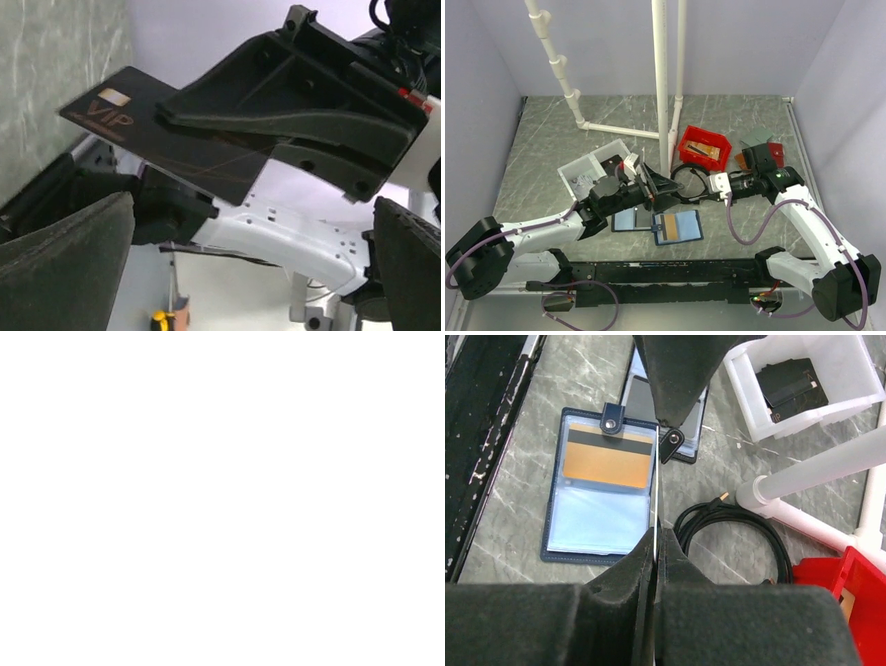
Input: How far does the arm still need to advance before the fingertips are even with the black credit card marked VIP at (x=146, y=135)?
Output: 4.4 cm.
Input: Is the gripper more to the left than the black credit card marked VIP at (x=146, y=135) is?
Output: No.
